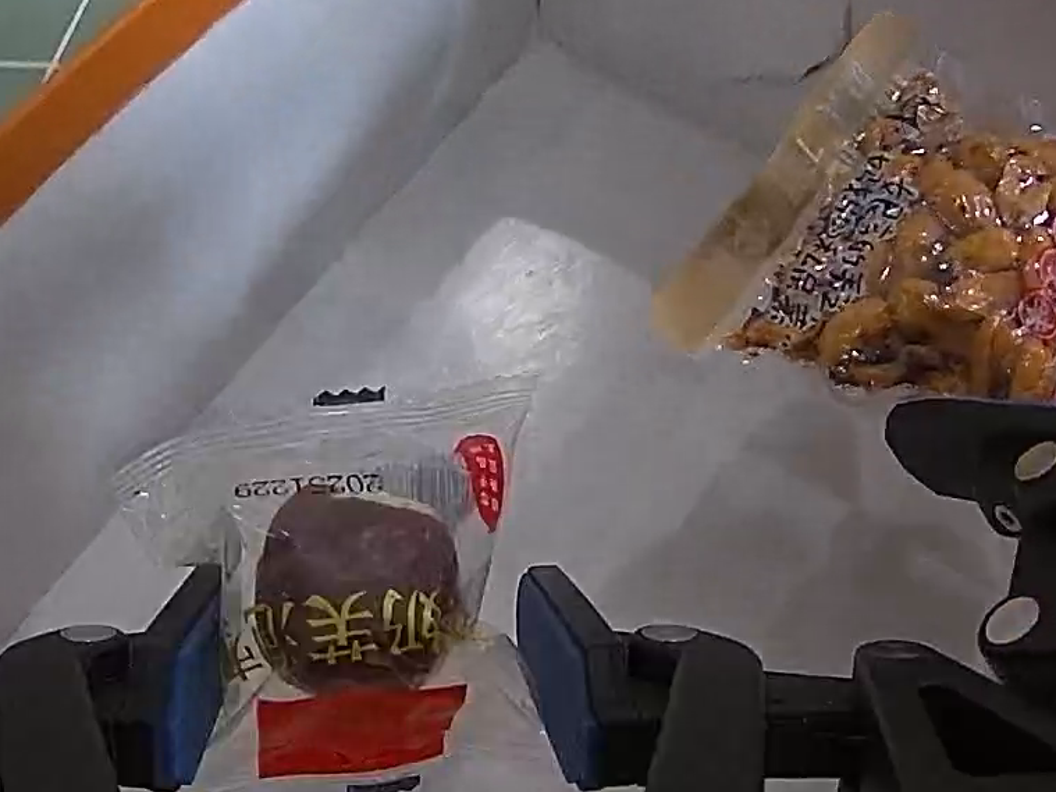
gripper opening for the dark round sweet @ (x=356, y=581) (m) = 0.025
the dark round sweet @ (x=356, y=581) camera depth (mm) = 126
